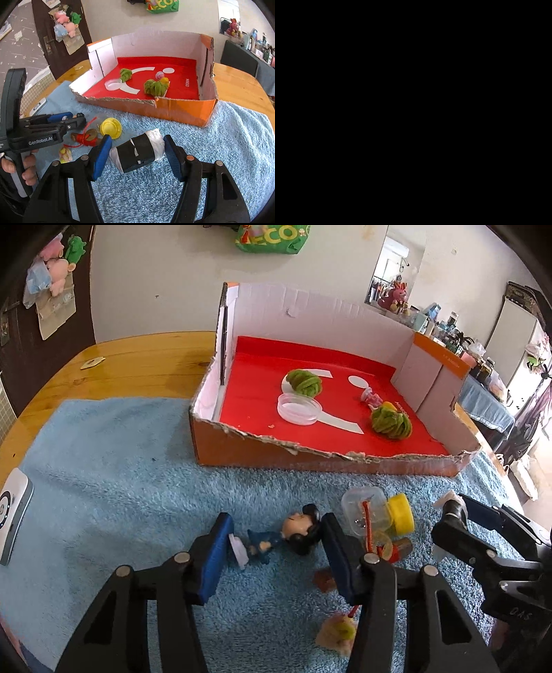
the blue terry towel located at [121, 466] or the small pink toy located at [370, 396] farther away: the small pink toy
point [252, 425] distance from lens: 17.2 cm
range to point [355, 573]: 7.1 cm
